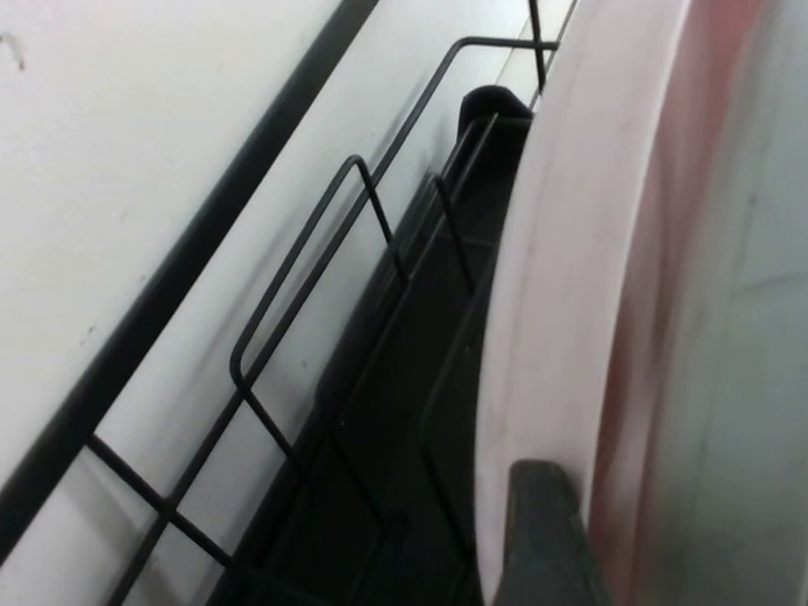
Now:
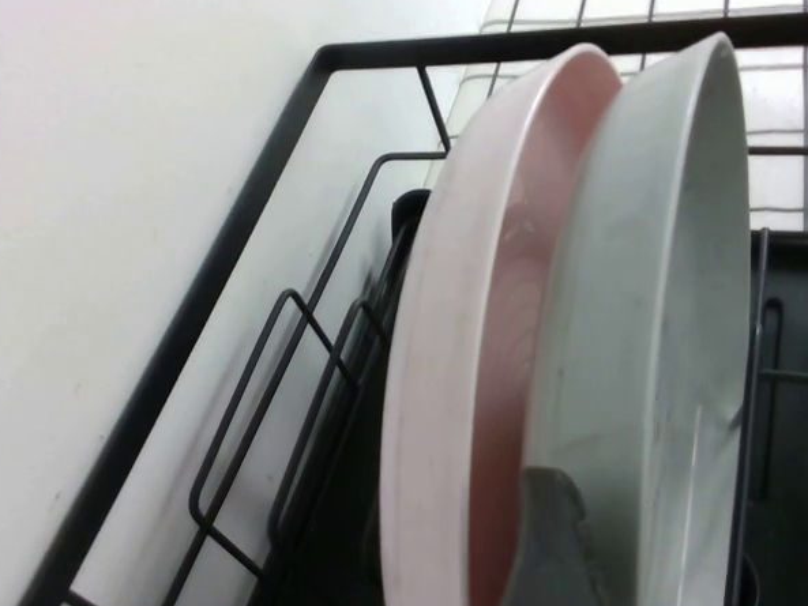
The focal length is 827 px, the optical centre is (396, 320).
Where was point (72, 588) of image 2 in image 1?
[97, 433]
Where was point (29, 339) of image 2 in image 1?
[79, 146]
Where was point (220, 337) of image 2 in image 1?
[275, 196]
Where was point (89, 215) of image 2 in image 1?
[157, 20]
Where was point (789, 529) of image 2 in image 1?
out of view
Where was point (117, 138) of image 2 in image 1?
out of view
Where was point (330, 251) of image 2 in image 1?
[395, 132]
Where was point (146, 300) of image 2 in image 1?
[206, 133]
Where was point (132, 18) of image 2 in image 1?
out of view
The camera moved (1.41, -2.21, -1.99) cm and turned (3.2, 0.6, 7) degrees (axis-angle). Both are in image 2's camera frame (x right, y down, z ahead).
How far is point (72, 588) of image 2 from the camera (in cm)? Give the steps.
Same point in image 1: (97, 433)
Lens distortion: small
With the camera's turn undone = (97, 433) rotated by (-3.2, -0.6, -7) degrees = (103, 518)
Disparity in y = 518 − 588 = -70 px
Pixels from centre = 518 − 320 = 198 px
Depth = (focal length × move down − pixels from centre × move ahead) / disparity = (827 × (-2.21) − 198 × (-1.99)) / (-70) = (-1827.67 − (-394.02)) / (-70) = -1433.65 / (-70) = 20.5 cm
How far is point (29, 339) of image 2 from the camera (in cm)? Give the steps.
Same point in image 1: (79, 146)
Lens distortion: small
With the camera's turn undone = (79, 146) rotated by (-3.2, -0.6, -7) degrees = (56, 233)
Disparity in y = 233 − 339 = -106 px
Pixels from centre = 233 − 320 = -87 px
Depth = (focal length × move down − pixels from centre × move ahead) / disparity = (827 × (-2.21) − (-87) × (-1.99)) / (-106) = (-1827.67 − 173.13) / (-106) = -2000.8 / (-106) = 18.9 cm
